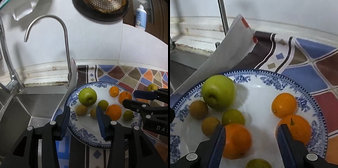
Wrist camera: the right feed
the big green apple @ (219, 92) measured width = 4.9 cm.
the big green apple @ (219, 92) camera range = 19.4 cm.
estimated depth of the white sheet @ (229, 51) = 27.1 cm.
